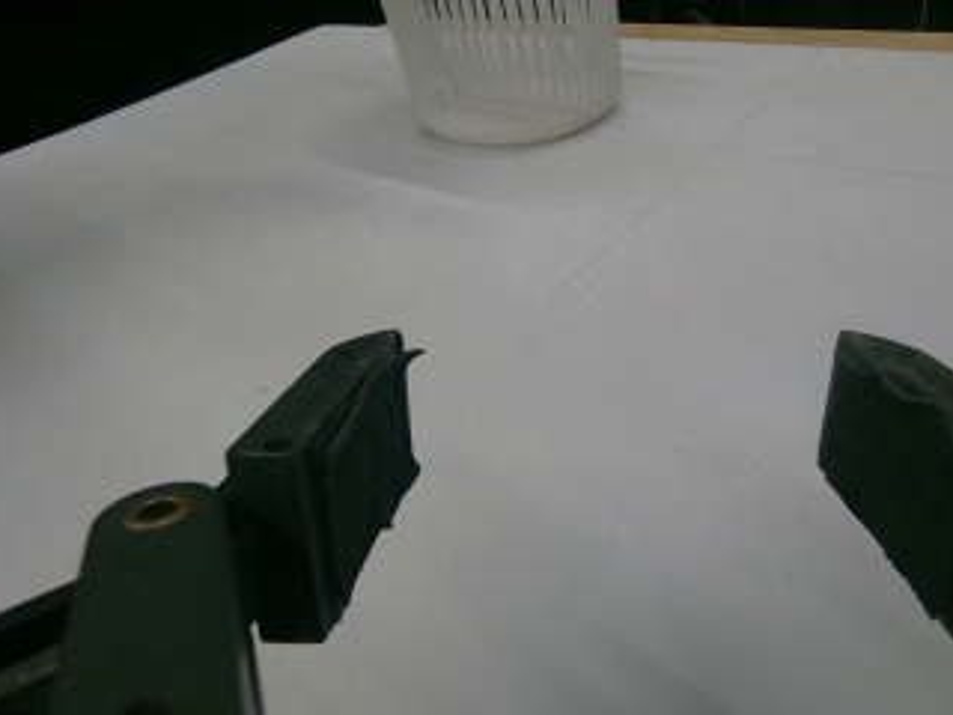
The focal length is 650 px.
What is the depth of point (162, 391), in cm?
23.5
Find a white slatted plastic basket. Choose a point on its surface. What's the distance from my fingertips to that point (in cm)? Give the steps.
Where the fingertips would meet: pixel (615, 407), depth: about 11.2 cm
White slatted plastic basket: pixel (510, 61), depth: about 31.5 cm
Ahead = object depth - fingertip depth = 31.5 - 11.2 = 20.3 cm
Right of the fingertips: about -3.5 cm
Down from the fingertips: about -15.4 cm
Distance = sqrt(ahead^2 + right^2 + down^2) = sqrt(20.3^2 + (-3.5)^2 + (-15.4)^2) = 25.7 cm
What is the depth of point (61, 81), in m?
0.63
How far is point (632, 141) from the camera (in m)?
0.33
